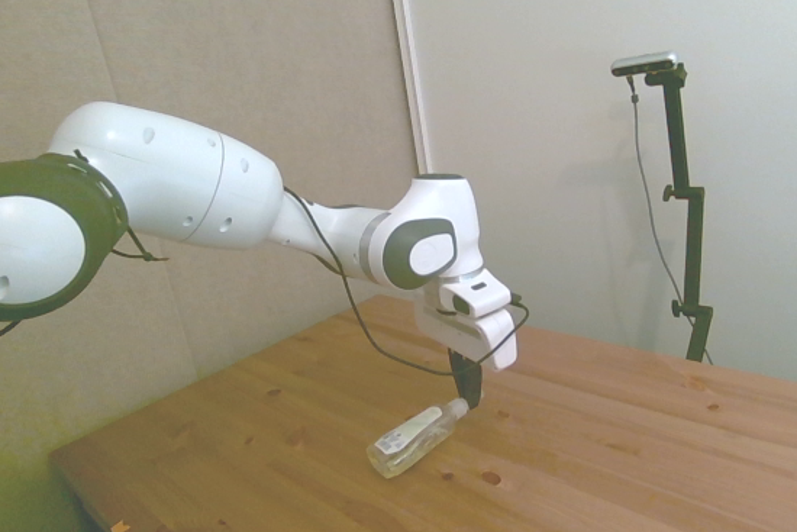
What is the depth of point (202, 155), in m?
0.491
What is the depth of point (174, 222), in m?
0.492
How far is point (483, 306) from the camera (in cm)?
73.0
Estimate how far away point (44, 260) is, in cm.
36.7
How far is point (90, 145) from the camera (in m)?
0.442
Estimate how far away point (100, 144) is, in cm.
44.4
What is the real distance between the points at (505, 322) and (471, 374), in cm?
12.3
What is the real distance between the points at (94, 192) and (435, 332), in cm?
52.6
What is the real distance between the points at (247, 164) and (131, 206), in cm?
10.3
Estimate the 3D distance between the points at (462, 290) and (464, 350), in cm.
9.8
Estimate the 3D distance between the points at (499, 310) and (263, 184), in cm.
35.1
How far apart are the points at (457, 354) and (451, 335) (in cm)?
3.5
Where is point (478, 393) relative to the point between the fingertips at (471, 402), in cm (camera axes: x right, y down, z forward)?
1.0, -1.6, -1.1
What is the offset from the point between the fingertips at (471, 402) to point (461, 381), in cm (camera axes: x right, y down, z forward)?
-1.5, -3.4, -1.4
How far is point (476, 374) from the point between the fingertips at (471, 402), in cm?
5.6
